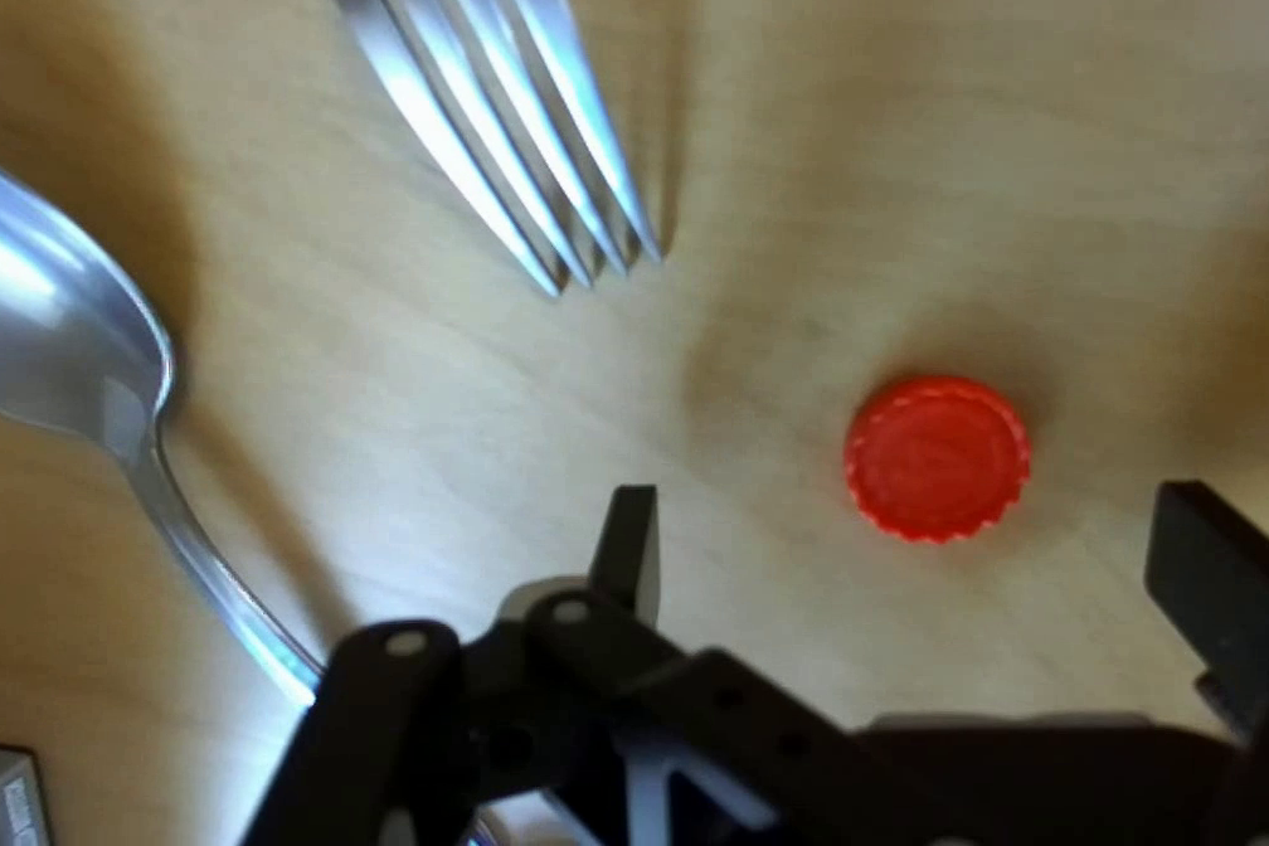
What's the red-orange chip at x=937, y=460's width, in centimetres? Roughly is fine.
3 cm.

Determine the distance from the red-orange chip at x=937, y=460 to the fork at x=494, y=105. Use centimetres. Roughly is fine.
9 cm.

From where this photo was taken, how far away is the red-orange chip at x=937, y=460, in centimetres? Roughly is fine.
16 cm.

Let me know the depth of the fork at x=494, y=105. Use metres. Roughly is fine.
0.13 m.

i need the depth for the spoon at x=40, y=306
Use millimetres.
149 mm.

